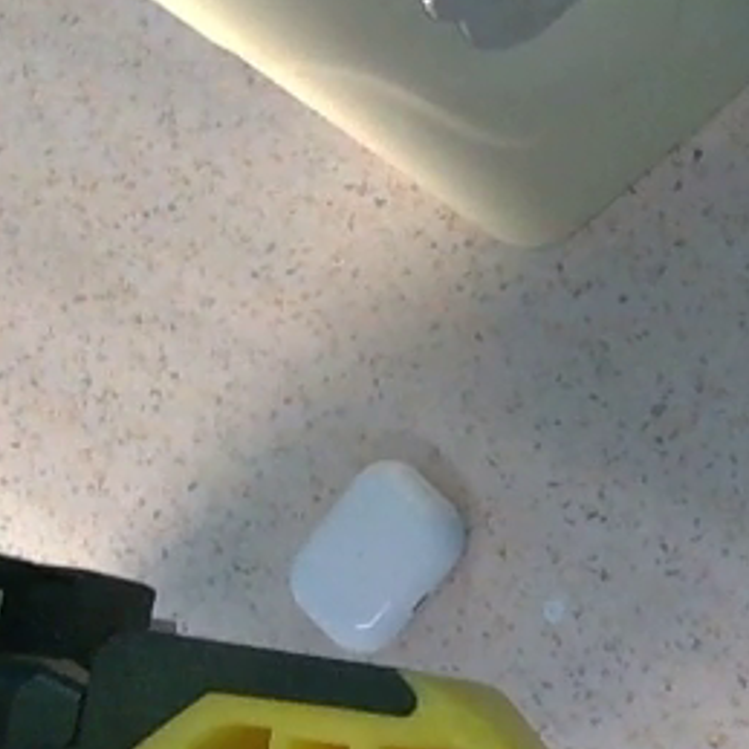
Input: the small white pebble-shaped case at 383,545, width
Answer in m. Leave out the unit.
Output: 0.058
